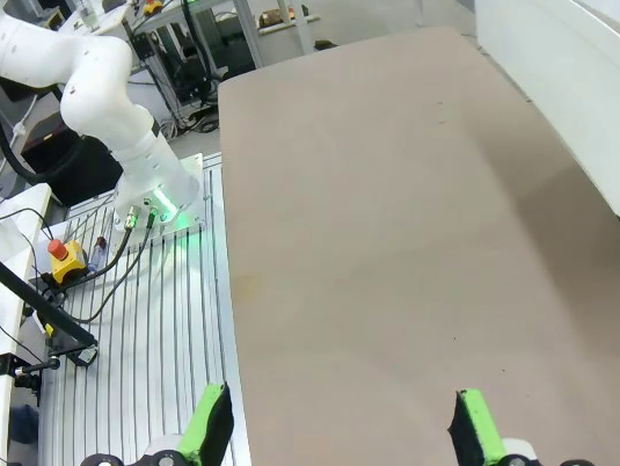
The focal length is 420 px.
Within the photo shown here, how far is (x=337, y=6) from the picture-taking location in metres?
3.18

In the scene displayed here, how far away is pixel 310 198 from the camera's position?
2.184 ft

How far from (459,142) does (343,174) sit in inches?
8.29

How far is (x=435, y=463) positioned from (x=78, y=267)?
0.83 m

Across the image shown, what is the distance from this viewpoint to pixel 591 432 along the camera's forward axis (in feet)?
1.18

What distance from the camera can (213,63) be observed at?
8.027ft

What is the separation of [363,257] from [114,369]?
1.726ft

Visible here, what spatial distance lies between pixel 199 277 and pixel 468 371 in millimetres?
540

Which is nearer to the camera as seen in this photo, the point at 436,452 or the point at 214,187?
the point at 436,452

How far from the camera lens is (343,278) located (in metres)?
0.56

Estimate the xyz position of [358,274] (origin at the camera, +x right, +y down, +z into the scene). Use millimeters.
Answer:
(67, 56, 563)

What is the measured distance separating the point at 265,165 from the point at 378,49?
42.9 centimetres

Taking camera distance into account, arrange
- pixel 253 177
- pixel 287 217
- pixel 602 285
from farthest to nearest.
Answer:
1. pixel 253 177
2. pixel 287 217
3. pixel 602 285

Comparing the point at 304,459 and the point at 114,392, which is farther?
the point at 114,392

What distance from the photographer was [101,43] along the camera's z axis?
25.07 inches

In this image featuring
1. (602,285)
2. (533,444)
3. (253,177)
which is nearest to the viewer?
(533,444)

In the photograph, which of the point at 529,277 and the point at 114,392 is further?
the point at 114,392

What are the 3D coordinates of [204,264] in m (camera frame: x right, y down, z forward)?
(-0.212, 0.063, 0.814)

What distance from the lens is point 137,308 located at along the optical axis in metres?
0.78

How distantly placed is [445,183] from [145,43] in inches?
80.09

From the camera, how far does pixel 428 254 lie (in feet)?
1.82

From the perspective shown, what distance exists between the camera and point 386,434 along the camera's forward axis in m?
0.43

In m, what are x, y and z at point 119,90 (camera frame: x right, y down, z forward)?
(-0.337, -0.258, 0.660)
